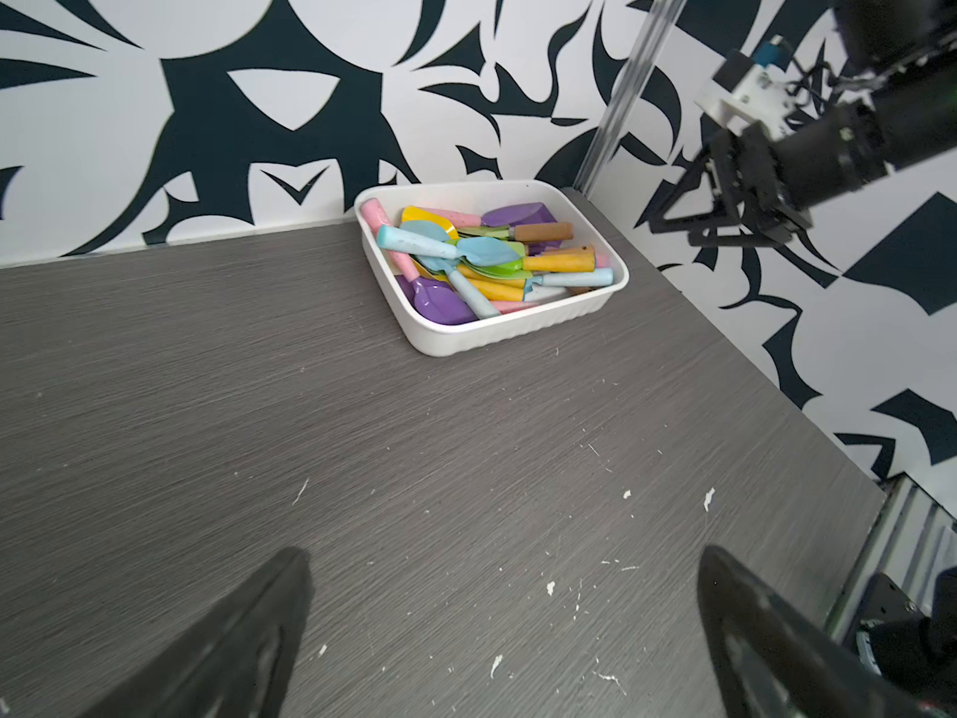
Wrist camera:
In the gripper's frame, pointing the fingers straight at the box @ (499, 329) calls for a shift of 0.8 centimetres to the right and 11.7 centimetres down.
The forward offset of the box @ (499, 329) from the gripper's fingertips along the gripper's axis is 38.2 centimetres.
